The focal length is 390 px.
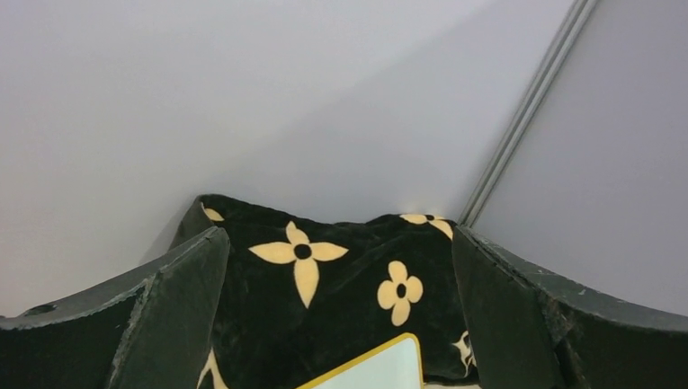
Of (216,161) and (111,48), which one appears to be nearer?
(111,48)

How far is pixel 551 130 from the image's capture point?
806 millimetres

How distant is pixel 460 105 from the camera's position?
78.1 centimetres

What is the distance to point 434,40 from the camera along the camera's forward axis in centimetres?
66.2

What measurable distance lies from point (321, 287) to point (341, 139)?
0.257 metres

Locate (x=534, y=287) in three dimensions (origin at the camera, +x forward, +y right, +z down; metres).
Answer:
(0.088, 0.043, 0.021)

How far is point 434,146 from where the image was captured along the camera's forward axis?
0.813m

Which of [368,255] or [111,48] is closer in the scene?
[111,48]

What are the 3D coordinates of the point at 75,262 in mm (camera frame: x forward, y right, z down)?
(576, -405, 103)

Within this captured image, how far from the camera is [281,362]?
549mm

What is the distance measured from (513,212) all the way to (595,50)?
36.0 cm

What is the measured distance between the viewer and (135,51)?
46.4 cm

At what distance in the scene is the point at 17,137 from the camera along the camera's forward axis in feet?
1.492

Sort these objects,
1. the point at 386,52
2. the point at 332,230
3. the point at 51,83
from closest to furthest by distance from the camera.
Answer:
the point at 51,83 → the point at 386,52 → the point at 332,230

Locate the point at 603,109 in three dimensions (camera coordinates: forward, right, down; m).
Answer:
(0.725, 0.486, -0.160)

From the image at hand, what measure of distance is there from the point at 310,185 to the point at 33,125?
410 millimetres

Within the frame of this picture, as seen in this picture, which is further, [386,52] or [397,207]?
[397,207]

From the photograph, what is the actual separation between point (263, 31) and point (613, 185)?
665 millimetres

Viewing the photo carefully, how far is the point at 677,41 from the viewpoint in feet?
2.074

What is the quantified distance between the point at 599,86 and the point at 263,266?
0.695m

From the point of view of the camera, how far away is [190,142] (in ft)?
1.841

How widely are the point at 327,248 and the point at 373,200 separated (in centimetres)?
19.0

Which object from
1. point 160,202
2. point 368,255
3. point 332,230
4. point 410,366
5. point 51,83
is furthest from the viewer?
point 332,230
